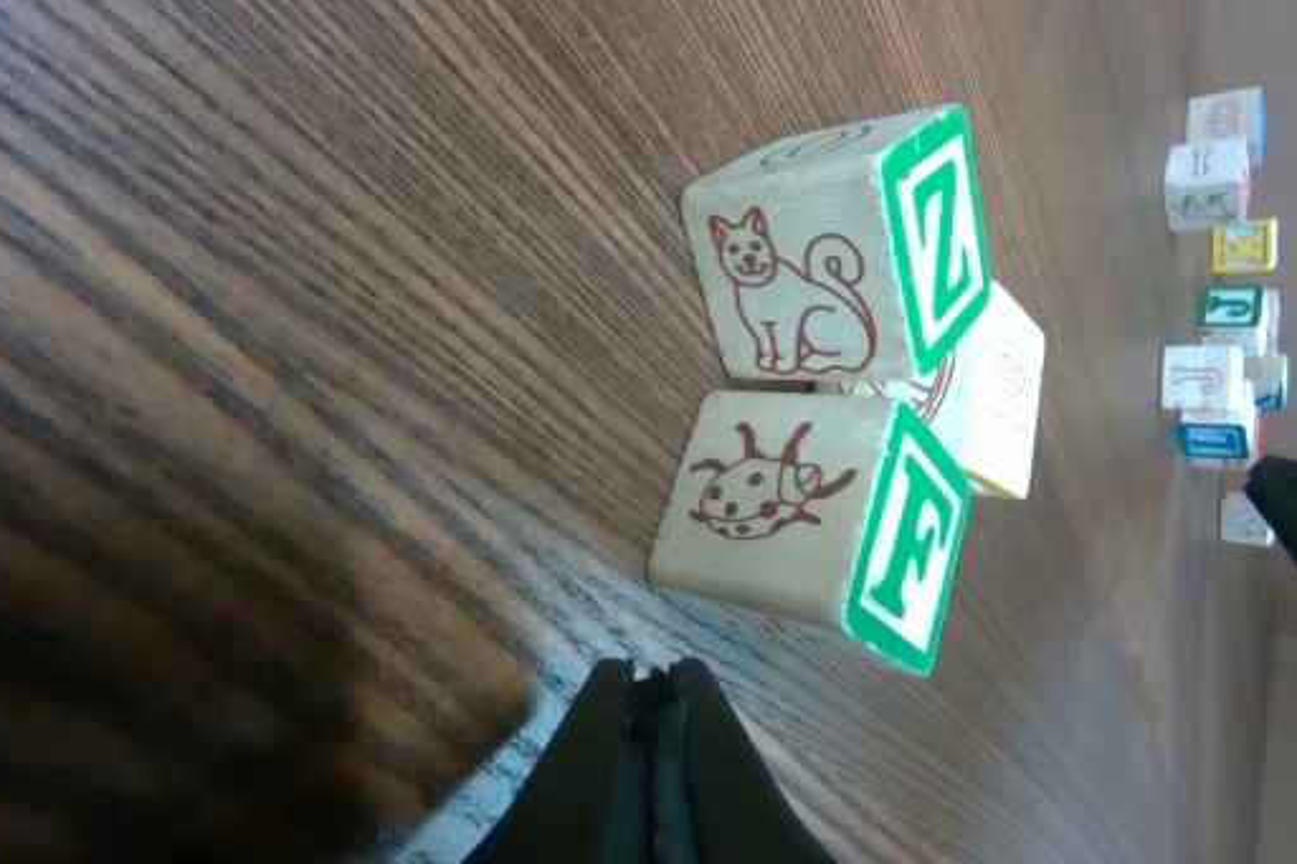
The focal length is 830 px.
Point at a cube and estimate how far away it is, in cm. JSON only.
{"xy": [837, 221], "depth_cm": 10.0}
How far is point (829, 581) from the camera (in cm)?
9.5
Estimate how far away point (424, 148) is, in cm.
8.5
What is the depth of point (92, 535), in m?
0.06
